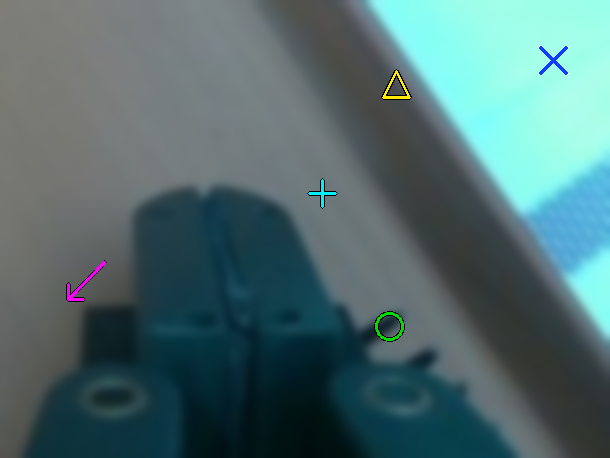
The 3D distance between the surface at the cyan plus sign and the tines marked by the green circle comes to 2.1cm.
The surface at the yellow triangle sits 12.3cm from the camera.
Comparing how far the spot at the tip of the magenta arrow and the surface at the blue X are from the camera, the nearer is the spot at the tip of the magenta arrow.
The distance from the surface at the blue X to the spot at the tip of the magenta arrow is 8.9cm.
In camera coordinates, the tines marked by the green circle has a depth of 12.4cm.
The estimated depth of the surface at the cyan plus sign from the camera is 12.7cm.
